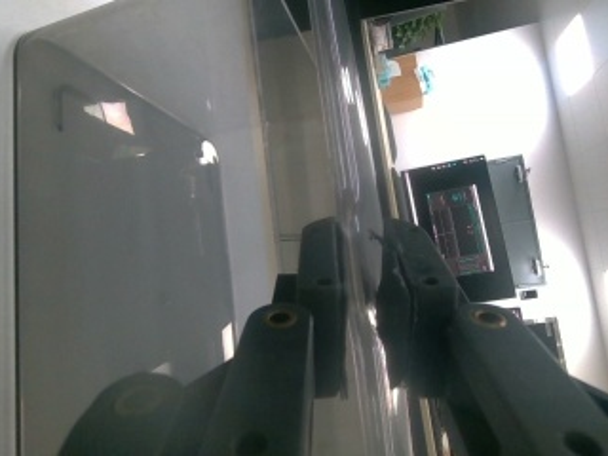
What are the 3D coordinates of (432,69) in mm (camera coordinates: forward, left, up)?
(4070, -1292, 1594)

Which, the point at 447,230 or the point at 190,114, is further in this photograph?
the point at 447,230

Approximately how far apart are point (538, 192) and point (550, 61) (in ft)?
4.100

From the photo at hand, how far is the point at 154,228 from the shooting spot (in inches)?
8.92

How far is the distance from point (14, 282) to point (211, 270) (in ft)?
0.448

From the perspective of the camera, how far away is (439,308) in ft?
0.240

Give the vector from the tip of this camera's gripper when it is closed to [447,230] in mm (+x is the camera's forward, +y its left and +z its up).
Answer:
(1589, -588, -6)

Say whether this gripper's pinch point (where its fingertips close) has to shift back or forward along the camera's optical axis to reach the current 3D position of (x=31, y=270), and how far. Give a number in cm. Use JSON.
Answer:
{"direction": "forward", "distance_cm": 3.9}

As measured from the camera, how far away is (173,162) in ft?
0.837

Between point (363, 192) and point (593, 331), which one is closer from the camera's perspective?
point (363, 192)

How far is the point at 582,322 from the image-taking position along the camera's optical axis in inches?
141.14

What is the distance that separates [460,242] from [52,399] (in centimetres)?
169.8

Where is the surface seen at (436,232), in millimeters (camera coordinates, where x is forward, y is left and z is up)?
(1715, -559, -20)

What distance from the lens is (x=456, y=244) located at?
168.3 centimetres

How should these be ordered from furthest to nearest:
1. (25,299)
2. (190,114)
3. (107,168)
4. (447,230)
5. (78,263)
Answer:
1. (447,230)
2. (190,114)
3. (107,168)
4. (78,263)
5. (25,299)

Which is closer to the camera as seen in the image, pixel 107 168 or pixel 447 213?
pixel 107 168

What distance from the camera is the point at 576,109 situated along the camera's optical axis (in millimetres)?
3435

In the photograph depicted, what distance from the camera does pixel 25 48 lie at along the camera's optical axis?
0.162 m

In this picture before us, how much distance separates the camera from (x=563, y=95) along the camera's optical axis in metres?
3.618

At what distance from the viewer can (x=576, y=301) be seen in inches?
141.93

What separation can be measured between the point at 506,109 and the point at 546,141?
47.8 centimetres

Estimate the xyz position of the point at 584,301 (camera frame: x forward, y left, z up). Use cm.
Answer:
(358.9, -253.7, -66.3)

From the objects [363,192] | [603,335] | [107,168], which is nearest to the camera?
[363,192]

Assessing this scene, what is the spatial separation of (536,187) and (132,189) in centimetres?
419.6

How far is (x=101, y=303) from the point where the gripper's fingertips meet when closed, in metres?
0.126

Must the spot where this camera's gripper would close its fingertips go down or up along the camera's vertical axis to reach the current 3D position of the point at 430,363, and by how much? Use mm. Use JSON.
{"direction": "down", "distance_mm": 19}

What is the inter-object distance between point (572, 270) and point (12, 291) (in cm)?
432.9
